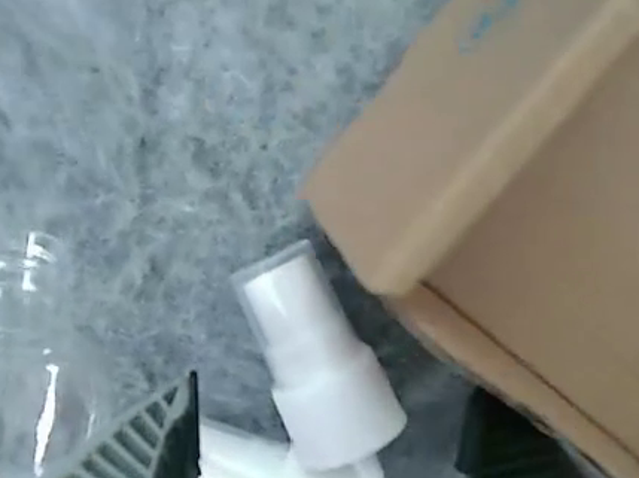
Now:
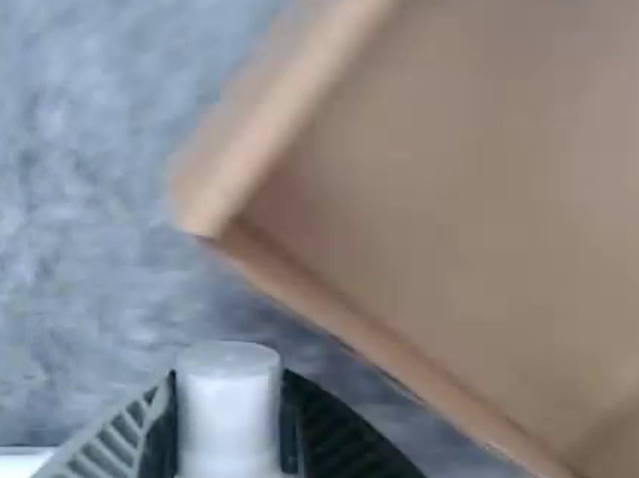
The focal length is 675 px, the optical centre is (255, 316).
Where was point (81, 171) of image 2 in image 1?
[203, 161]
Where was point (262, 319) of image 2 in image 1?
[390, 332]
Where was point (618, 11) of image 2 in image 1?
out of view
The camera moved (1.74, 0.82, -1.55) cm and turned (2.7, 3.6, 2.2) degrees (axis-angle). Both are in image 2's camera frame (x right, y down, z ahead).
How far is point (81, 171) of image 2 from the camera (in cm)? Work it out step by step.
Match in image 1: (203, 161)
Lens distortion: small
With the camera's turn undone = (203, 161) rotated by (-2.7, -3.6, -2.2) degrees = (155, 196)
Disparity in x = 155 - 81 = 74 px
Pixels from centre = 155 - 255 = -100 px
Depth = (focal length * move right - pixels from centre * move ahead) / disparity = (675 * 1.74 - (-100) * (-1.55)) / 74 = (1174.5 - 155) / 74 = 1019.5 / 74 = 13.8 cm
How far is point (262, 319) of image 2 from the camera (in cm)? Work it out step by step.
Match in image 1: (390, 332)
Lens distortion: small
With the camera's turn undone = (390, 332) rotated by (-2.7, -3.6, -2.2) degrees = (348, 359)
Disparity in x = 348 - 262 = 86 px
Pixels from centre = 348 - 255 = 93 px
Depth = (focal length * move right - pixels from centre * move ahead) / disparity = (675 * 1.74 - 93 * (-1.55)) / 86 = (1174.5 - (-144.15)) / 86 = 1318.65 / 86 = 15.3 cm
